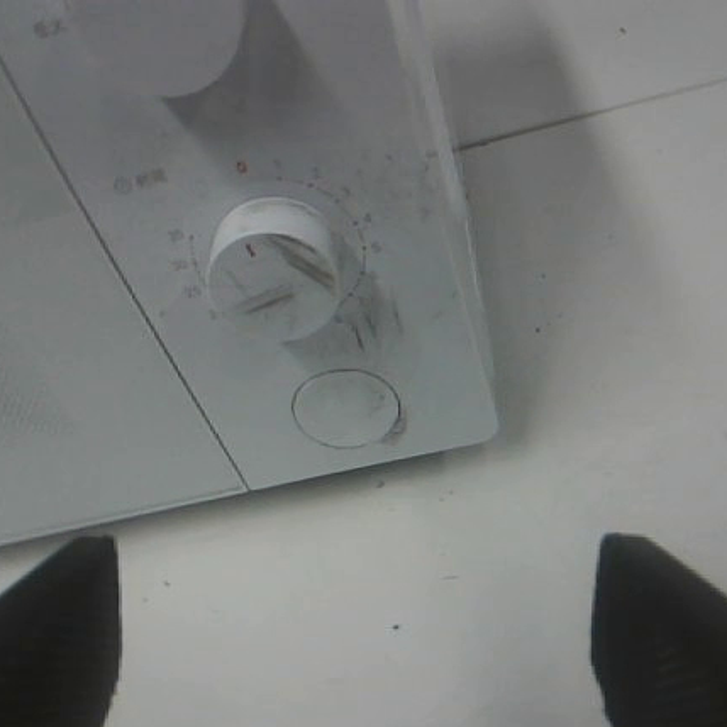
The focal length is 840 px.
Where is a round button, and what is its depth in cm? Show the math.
Pixel: (346, 407)
Opposite edges: (292, 409), (400, 409)
Span in pixels = 400 - 292 = 108 px
Real span: about 3.6 cm
Distance = focal length * real span / span in pixels = 840 * 3.6 / 108 = 28.0 cm
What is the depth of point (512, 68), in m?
0.548
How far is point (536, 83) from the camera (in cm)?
52.2
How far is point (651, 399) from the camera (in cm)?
30.5
